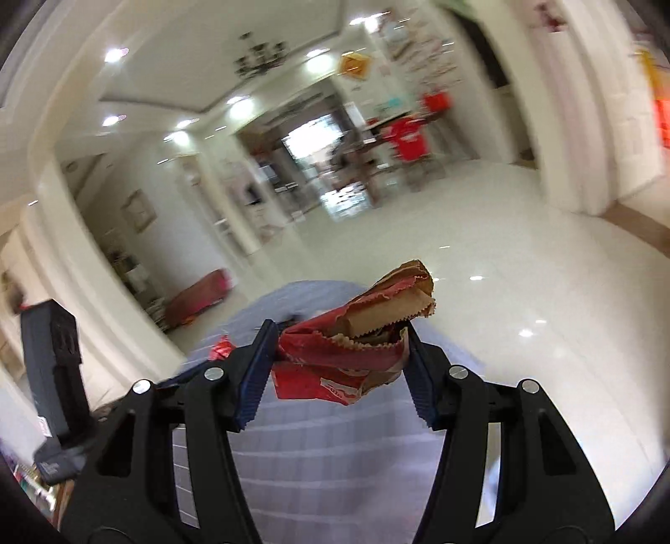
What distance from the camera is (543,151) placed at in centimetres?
112.2

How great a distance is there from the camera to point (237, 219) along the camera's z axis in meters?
4.147

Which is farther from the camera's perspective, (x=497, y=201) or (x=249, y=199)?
(x=249, y=199)

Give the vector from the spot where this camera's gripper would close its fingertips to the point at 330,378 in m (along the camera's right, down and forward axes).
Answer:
(-0.004, 0.014, -0.029)

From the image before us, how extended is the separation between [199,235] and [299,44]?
3212mm

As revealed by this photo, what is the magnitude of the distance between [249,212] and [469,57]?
4104mm

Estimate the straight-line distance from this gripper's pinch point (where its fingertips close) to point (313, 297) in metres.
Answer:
0.359

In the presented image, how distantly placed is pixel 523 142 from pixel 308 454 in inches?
118.91

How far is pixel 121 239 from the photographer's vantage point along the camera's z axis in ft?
9.447

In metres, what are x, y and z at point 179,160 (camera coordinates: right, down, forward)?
(-2.284, -1.393, 3.022)

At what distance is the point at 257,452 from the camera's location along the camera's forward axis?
0.768 feet

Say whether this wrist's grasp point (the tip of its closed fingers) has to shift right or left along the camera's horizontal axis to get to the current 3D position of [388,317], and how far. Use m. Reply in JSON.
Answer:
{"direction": "right", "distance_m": 0.019}

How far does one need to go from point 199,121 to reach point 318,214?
103.98 inches

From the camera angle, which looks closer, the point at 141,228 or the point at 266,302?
the point at 266,302

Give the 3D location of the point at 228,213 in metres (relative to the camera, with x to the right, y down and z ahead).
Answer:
(-1.862, -0.745, 4.090)

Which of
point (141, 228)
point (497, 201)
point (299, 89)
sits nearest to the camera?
point (497, 201)

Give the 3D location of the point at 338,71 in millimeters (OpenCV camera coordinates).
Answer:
(4, -3202, 3617)

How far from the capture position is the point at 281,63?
7.815 ft

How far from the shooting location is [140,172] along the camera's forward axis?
258.7 centimetres

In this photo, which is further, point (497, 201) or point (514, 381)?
point (497, 201)

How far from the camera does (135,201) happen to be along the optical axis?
2.724m

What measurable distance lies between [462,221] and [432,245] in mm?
323

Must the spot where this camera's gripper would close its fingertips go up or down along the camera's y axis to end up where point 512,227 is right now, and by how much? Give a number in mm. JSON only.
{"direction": "up", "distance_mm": 225}

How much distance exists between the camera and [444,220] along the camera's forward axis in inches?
75.47

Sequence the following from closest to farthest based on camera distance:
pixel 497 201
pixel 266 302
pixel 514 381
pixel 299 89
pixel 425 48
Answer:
pixel 266 302 < pixel 514 381 < pixel 497 201 < pixel 425 48 < pixel 299 89

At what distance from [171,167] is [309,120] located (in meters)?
2.616

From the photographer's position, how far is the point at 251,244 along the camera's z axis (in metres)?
4.312
